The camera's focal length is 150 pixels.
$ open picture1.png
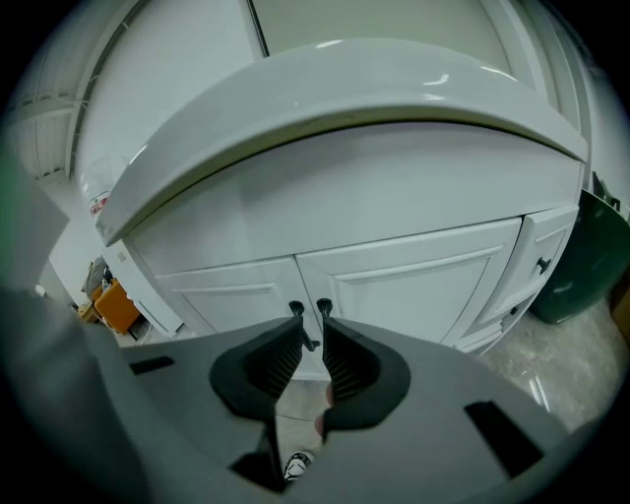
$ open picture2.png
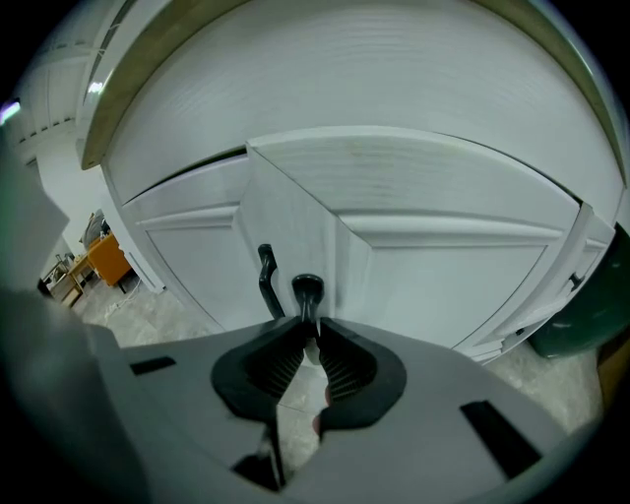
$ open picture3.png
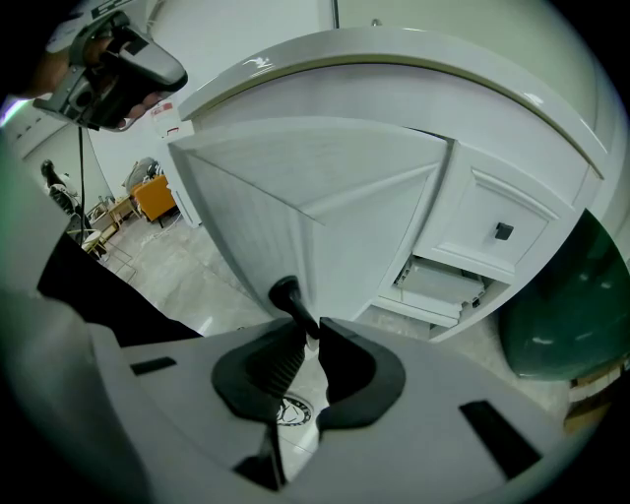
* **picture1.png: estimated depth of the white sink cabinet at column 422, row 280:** 0.139 metres
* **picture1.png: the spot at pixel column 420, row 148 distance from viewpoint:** 0.079 metres
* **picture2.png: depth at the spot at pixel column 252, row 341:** 0.064 metres
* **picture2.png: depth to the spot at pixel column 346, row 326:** 0.087 metres
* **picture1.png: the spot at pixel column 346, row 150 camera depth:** 0.087 metres
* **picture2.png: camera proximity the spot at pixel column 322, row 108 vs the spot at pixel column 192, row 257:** The spot at pixel column 322, row 108
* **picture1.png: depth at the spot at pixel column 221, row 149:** 0.070 metres
